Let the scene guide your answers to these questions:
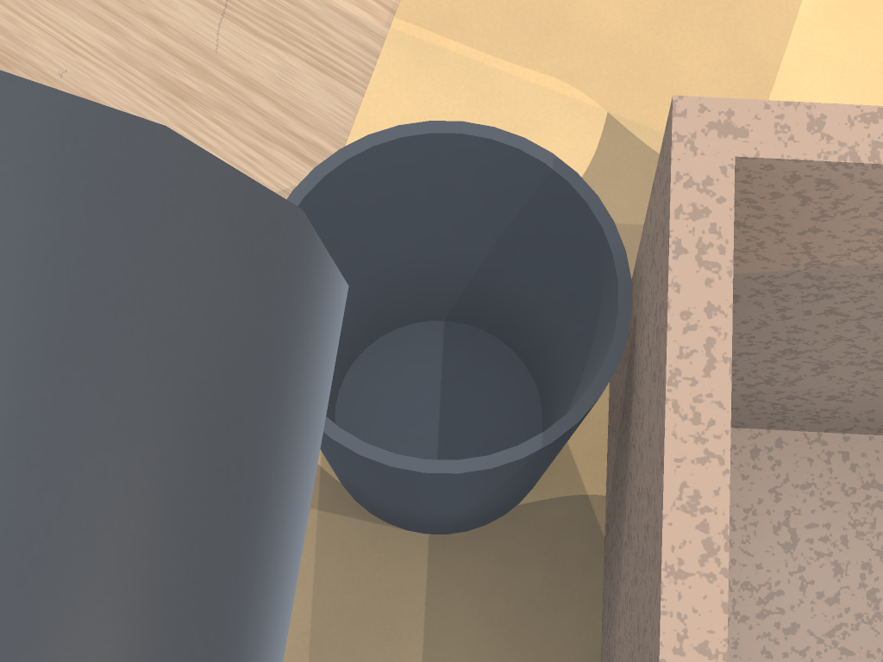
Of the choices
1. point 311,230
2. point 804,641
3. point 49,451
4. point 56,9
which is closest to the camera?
point 49,451

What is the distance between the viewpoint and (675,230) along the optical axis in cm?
52.3

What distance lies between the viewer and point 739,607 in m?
0.670

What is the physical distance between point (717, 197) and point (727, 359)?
0.033m

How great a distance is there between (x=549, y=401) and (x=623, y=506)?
0.214 feet

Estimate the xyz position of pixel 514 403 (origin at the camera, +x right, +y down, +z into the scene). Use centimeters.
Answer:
(1.8, 1.8, 68.5)

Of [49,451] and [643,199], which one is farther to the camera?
[643,199]

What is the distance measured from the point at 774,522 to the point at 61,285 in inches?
16.49

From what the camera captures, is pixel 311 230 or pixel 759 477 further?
pixel 759 477

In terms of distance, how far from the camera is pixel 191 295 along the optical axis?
0.950 feet

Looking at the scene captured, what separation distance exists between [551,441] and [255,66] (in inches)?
6.93

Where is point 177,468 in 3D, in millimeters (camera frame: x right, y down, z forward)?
(-27, 14, 285)

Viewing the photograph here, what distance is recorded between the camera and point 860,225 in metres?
0.557

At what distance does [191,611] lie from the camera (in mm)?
285

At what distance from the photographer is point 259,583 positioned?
0.299 m

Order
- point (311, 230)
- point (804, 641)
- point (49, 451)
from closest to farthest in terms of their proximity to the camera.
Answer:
point (49, 451)
point (311, 230)
point (804, 641)

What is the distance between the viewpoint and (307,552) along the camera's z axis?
26.61 inches

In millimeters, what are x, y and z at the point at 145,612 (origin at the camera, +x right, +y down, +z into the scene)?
(-30, 29, 280)

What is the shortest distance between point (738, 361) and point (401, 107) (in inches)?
5.07

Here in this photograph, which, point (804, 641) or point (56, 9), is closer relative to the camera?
point (804, 641)

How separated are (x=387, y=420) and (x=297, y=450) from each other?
1.226 feet

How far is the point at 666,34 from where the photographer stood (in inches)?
28.53

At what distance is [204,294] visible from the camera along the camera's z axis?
0.291 m
